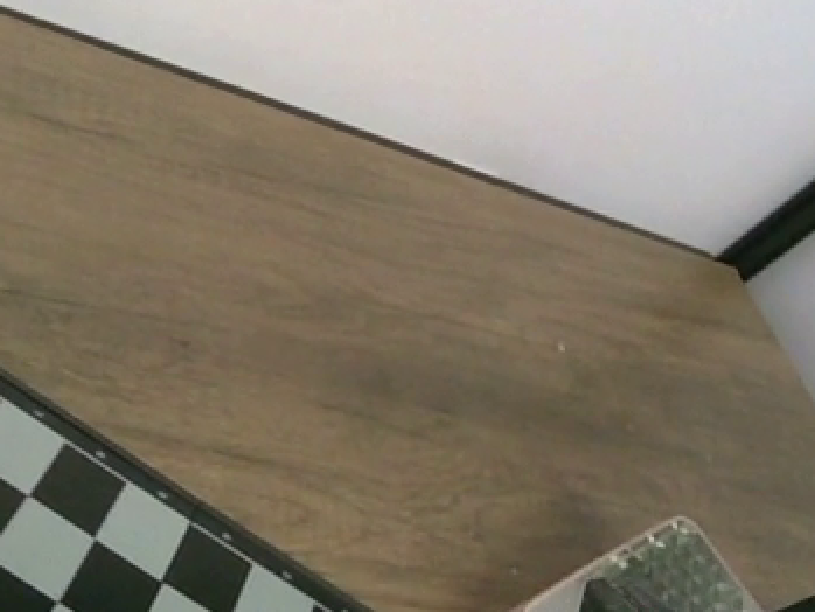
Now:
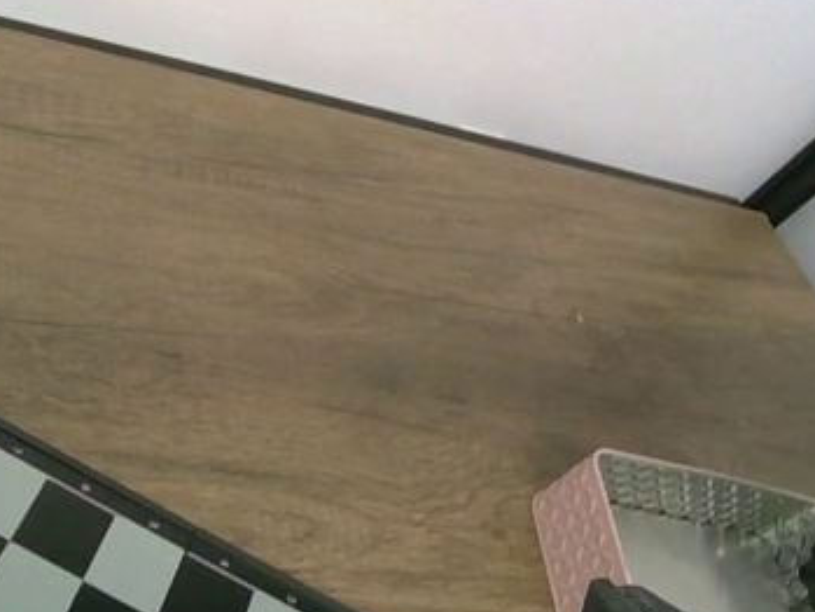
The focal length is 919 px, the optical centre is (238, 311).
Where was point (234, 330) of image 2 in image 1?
[241, 326]
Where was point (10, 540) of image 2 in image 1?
[29, 495]
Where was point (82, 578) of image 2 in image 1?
[94, 536]
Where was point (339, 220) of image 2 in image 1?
[342, 235]
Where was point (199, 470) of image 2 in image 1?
[203, 451]
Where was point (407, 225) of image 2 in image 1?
[405, 246]
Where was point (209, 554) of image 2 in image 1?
[211, 527]
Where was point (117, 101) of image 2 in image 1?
[140, 105]
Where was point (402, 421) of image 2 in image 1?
[393, 425]
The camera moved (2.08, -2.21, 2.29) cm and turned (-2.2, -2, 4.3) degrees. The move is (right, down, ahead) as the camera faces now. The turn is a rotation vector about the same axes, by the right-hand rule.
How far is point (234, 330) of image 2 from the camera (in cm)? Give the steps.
Same point in image 1: (241, 326)
Lens distortion: small
Corrected for the turn = (241, 326) rotated by (2.2, 2, -4.3) degrees = (273, 289)
Disparity in y = 289 - 330 = -41 px
Pixels from centre = 289 - 311 = -22 px
Depth = (focal length * move down - pixels from centre * move ahead) / disparity = (919 * (-2.21) - (-22) * 2.29) / (-41) = (-2030.99 - (-50.38)) / (-41) = -1980.61 / (-41) = 48.3 cm
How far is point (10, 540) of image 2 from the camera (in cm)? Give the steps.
Same point in image 1: (29, 495)
Lens distortion: small
Corrected for the turn = (29, 495) rotated by (2.2, 2, -4.3) degrees = (77, 471)
Disparity in y = 471 - 540 = -69 px
Pixels from centre = 471 - 311 = 160 px
Depth = (focal length * move down - pixels from centre * move ahead) / disparity = (919 * (-2.21) - 160 * 2.29) / (-69) = (-2030.99 - 366.4) / (-69) = -2397.39 / (-69) = 34.7 cm
